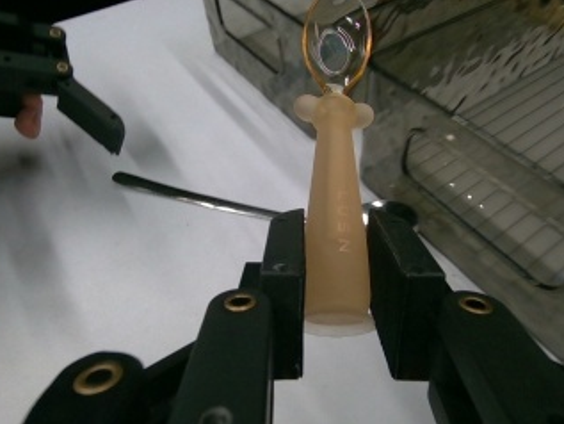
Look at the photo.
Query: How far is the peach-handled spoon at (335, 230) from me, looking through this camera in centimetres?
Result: Its depth is about 9 cm.
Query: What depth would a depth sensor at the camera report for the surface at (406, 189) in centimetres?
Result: Depth: 19 cm.
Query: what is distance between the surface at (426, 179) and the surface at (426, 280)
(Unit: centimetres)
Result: Best guess: 12 cm.
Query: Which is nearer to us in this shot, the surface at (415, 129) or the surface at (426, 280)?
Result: The surface at (426, 280) is closer.
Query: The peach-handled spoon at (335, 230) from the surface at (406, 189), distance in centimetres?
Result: About 12 cm.
